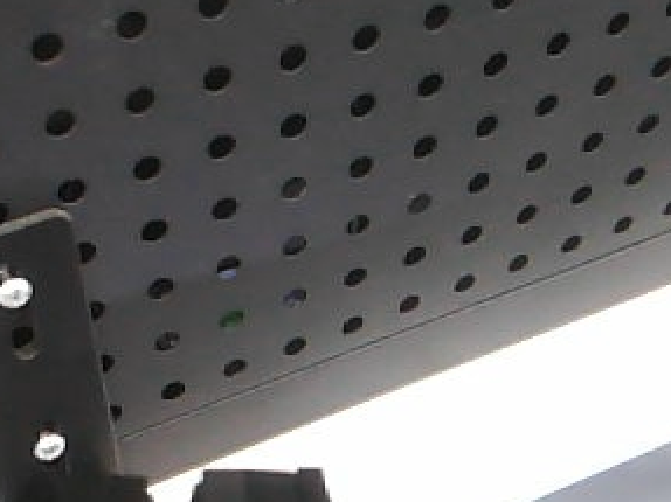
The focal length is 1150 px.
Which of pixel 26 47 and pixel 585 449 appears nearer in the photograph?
pixel 26 47

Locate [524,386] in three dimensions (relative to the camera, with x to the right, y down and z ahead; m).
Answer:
(0.049, 0.036, 0.312)

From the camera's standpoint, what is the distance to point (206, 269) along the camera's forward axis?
24.5cm

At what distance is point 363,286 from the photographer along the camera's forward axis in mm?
272

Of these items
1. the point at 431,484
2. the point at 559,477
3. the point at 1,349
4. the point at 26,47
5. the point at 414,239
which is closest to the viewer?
the point at 26,47

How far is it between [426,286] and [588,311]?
63 mm

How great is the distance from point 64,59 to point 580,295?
0.558 ft

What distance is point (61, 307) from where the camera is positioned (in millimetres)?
227

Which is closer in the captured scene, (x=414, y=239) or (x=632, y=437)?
(x=414, y=239)

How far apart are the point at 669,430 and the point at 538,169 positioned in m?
0.10

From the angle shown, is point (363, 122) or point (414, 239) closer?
point (363, 122)

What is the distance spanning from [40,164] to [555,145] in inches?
4.92

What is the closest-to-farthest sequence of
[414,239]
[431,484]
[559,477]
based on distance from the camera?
[414,239] → [431,484] → [559,477]

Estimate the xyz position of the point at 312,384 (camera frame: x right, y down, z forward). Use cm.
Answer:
(-0.6, 3.3, 28.6)

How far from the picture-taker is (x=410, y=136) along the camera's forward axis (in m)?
0.25

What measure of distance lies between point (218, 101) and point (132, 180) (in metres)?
0.02

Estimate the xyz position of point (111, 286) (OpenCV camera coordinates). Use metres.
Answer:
(-0.046, 0.007, 0.234)

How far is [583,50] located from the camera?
10.34 inches

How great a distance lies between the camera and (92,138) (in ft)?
0.69

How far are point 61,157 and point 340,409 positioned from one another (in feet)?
0.39

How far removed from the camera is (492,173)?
0.891 ft

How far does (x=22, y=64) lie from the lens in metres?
0.20

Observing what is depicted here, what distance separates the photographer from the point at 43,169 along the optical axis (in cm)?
21.0
